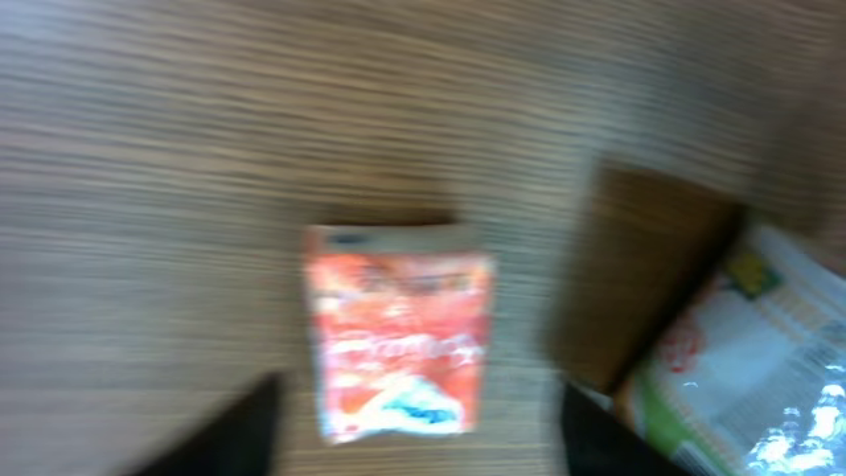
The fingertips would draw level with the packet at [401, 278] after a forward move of 4 centimetres.
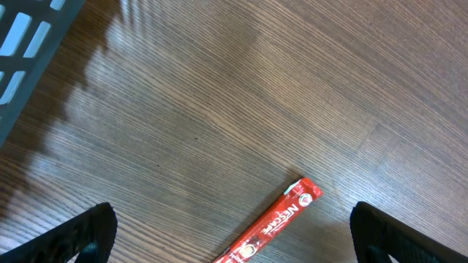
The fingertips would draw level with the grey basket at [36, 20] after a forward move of 9 centimetres.
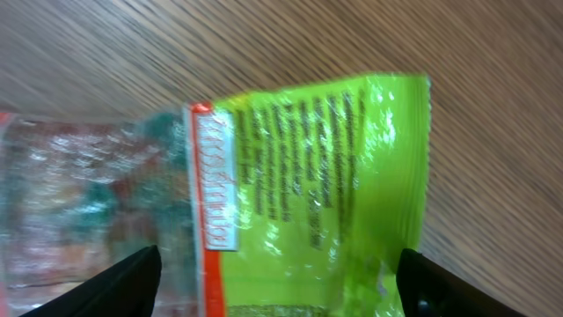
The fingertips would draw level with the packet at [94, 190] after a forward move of 3 centimetres.
